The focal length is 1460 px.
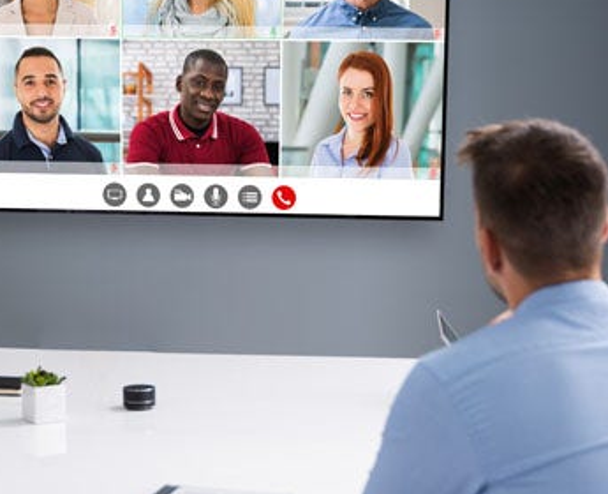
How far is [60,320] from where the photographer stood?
6.07 metres

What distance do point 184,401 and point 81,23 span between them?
8.98 ft

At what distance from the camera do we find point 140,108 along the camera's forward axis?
19.0 feet

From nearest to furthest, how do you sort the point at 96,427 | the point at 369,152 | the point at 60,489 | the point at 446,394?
the point at 446,394
the point at 60,489
the point at 96,427
the point at 369,152

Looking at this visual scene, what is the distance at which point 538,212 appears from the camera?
1.97m

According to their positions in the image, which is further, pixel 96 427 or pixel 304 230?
pixel 304 230

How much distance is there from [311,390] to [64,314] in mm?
2714

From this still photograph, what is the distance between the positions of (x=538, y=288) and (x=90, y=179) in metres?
4.06

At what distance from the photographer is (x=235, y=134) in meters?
5.76

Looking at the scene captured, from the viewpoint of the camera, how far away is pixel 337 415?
3295 mm

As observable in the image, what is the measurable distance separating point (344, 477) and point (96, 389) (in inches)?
36.9

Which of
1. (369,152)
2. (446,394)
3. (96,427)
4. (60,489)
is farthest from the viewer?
(369,152)

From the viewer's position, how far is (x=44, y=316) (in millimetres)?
6073

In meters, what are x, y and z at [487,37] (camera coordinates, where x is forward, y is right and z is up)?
(5.77, 0.71, 0.81)

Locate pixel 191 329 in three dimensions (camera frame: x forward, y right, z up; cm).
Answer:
(602, -47, -34)

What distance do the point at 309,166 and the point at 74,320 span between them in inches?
47.0

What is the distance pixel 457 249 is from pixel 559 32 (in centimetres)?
93

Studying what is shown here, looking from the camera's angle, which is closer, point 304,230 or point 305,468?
point 305,468

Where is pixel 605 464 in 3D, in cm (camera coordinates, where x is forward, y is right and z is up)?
(185, 37, -27)

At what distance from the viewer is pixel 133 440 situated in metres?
3.01

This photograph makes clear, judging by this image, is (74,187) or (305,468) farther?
(74,187)

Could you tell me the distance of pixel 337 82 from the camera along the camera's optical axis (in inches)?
225

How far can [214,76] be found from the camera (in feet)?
18.8
